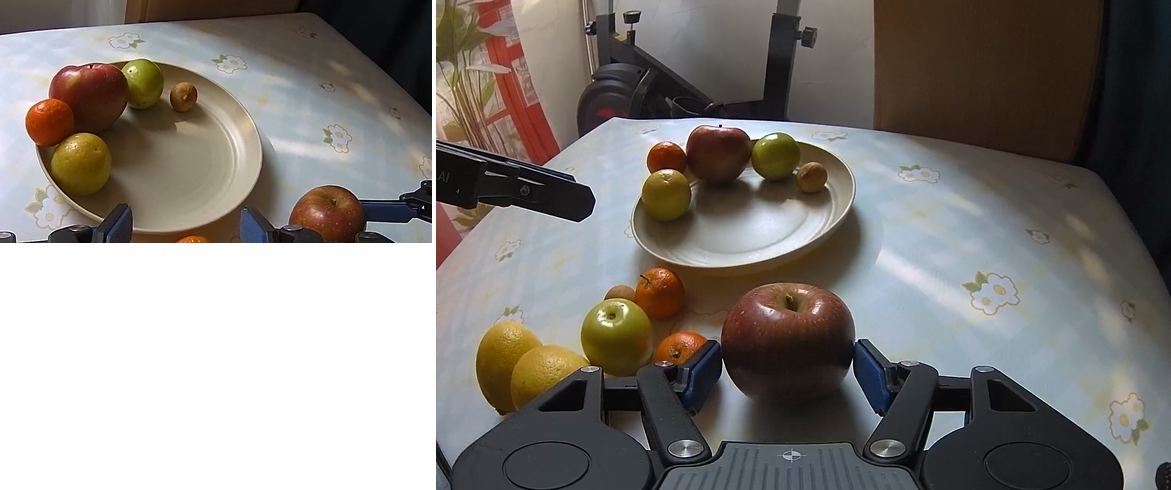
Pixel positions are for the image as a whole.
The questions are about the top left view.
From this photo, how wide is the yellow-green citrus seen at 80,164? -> It's about 4.9 centimeters across.
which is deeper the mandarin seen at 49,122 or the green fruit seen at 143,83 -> The green fruit.
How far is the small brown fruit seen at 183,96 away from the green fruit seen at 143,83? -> That's roughly 4.3 centimeters.
